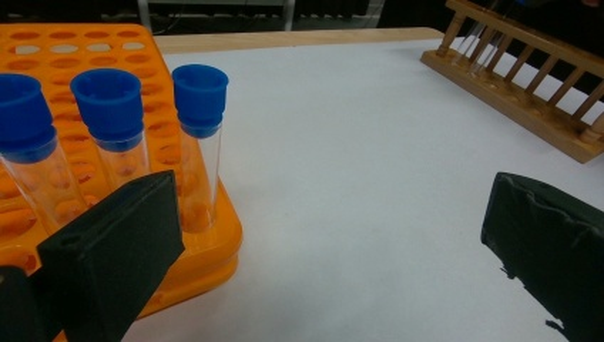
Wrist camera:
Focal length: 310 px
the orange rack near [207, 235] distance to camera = 136 mm
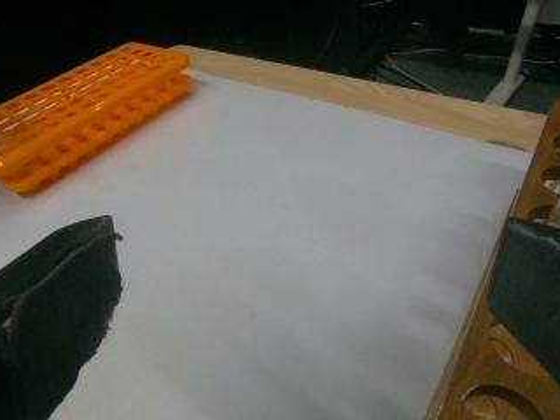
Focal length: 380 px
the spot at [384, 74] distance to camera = 1760 mm
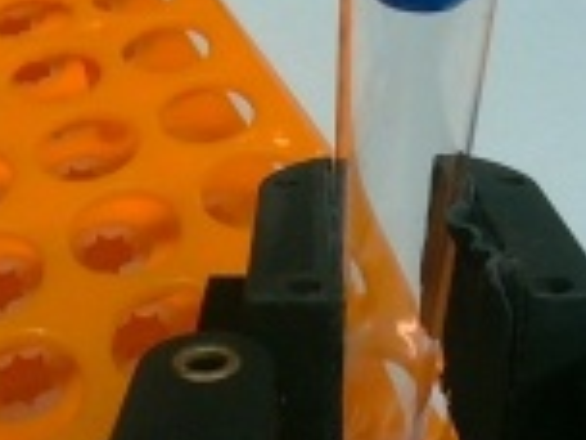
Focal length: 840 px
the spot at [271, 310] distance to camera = 76 mm
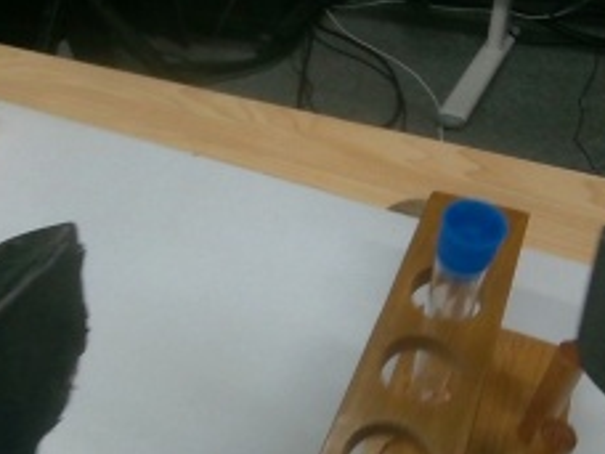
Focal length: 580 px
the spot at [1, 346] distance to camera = 64 mm
